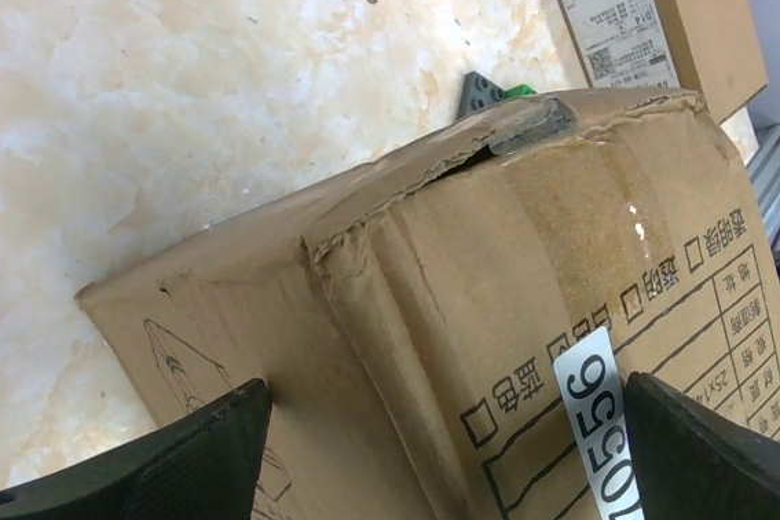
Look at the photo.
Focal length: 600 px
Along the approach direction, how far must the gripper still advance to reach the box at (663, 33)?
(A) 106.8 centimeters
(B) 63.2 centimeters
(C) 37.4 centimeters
C
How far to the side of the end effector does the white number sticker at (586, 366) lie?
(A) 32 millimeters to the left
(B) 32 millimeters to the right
B
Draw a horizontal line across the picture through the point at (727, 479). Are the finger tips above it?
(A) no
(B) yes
B
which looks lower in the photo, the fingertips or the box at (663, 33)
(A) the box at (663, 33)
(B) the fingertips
B
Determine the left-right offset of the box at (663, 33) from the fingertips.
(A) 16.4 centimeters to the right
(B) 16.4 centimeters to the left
A
